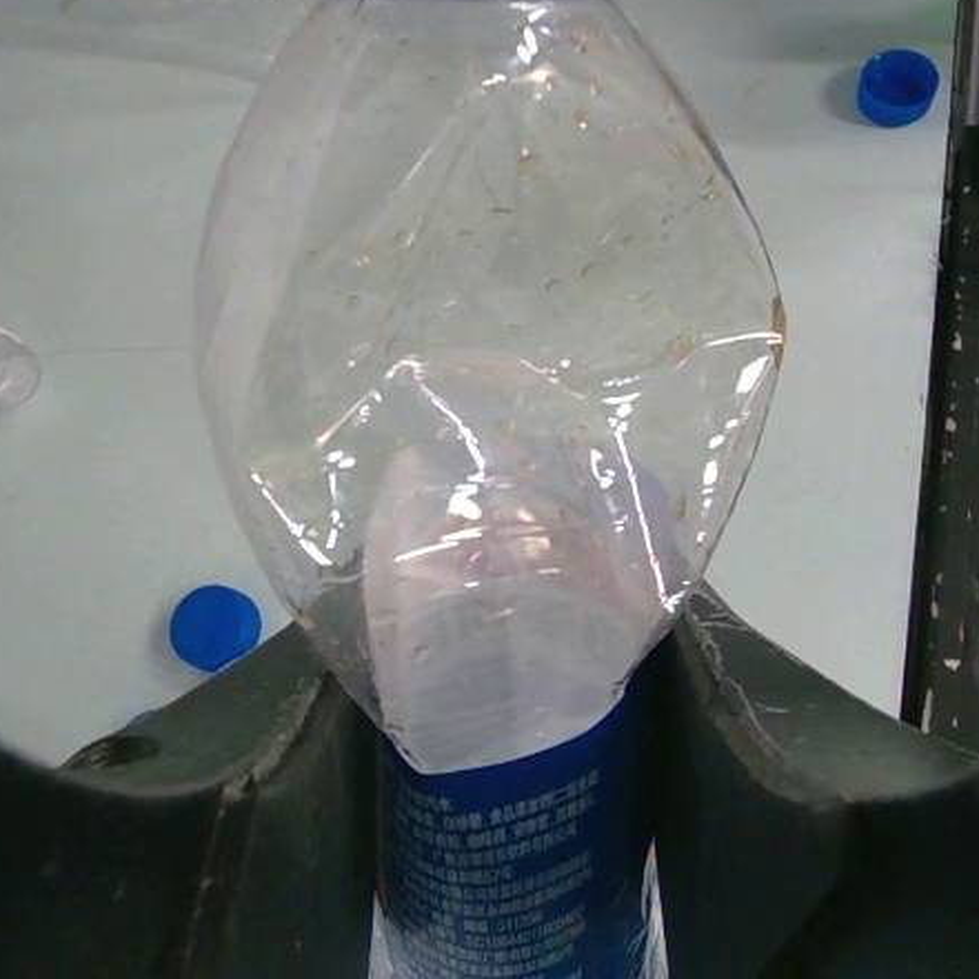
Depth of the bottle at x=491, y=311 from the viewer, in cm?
It's roughly 9.0cm from the lens.
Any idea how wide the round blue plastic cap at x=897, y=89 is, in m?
Just about 0.030m.
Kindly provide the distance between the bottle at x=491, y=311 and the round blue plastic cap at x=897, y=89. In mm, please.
Best guess: 356mm.
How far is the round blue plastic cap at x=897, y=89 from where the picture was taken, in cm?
It's about 38.5cm away.
